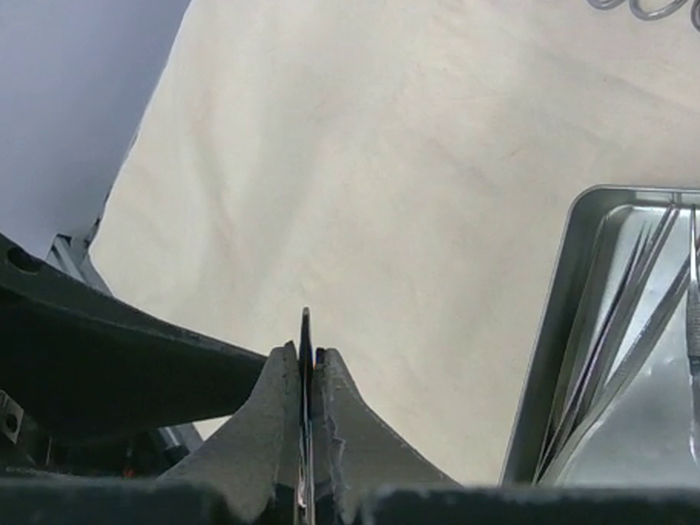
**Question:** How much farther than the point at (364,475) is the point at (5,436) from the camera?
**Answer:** 9.9 cm

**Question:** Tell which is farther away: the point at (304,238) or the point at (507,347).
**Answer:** the point at (304,238)

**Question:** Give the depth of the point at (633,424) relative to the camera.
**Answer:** 27.9 cm

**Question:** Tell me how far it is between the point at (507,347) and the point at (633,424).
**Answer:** 6.8 cm

